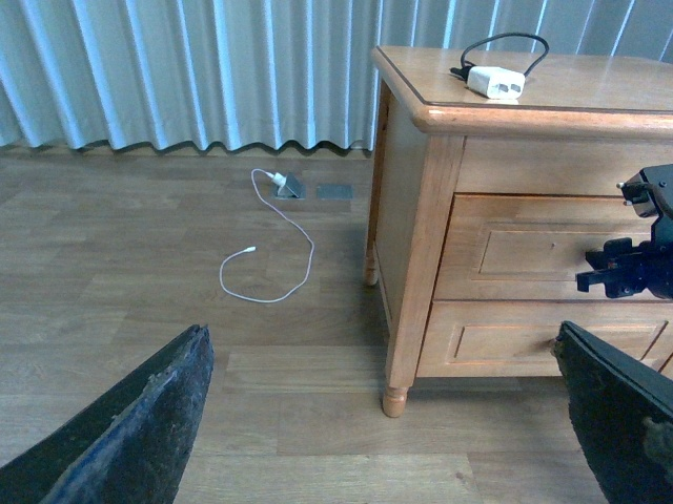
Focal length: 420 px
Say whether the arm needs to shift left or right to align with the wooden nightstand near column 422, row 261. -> right
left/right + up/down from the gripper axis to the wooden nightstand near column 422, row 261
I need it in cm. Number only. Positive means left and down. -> -9.4, 18.5
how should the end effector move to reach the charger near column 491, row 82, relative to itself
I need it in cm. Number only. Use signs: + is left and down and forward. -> -14.3, -1.5, 35.8
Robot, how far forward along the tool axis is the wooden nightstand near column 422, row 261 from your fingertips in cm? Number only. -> 35.3
